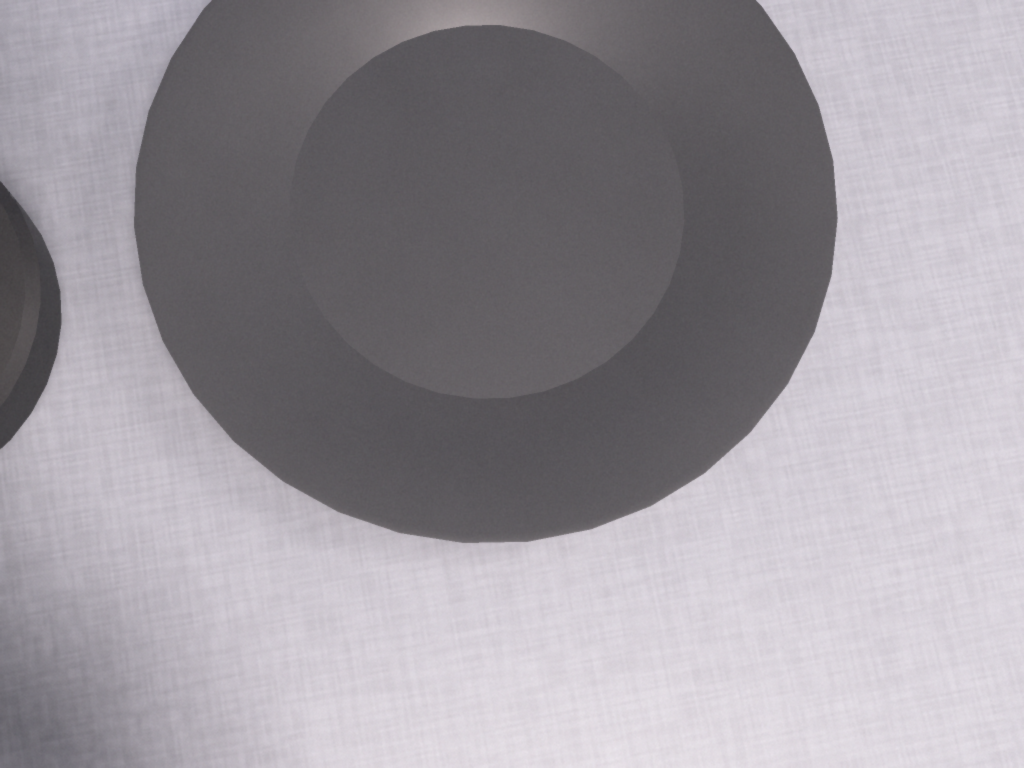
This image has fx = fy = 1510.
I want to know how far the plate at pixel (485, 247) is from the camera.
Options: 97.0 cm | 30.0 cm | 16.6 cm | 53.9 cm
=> 53.9 cm
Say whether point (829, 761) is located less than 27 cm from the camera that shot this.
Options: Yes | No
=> No
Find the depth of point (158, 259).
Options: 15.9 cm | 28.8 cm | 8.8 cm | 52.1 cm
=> 52.1 cm
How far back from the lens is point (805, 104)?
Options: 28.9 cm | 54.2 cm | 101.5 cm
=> 54.2 cm
